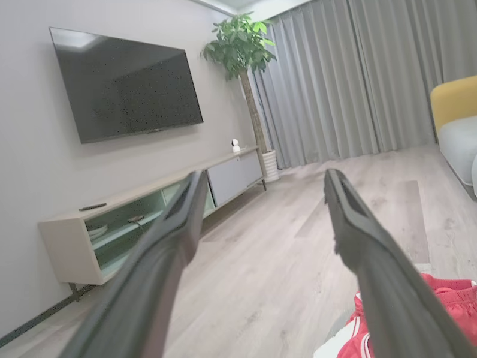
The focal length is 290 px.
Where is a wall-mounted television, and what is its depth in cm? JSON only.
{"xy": [126, 86], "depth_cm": 212.6}
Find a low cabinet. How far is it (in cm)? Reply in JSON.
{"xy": [78, 237], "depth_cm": 147.2}
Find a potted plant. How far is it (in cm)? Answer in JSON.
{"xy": [240, 46], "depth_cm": 318.3}
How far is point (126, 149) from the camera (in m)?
2.151
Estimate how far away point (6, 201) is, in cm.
147.0
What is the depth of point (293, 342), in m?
0.972
